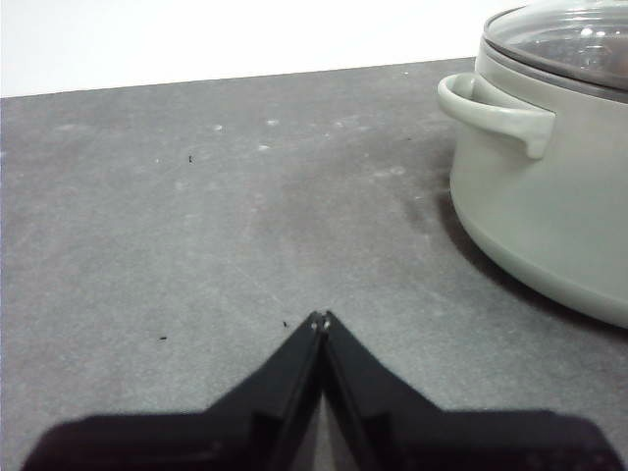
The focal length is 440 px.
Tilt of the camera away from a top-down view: 54°
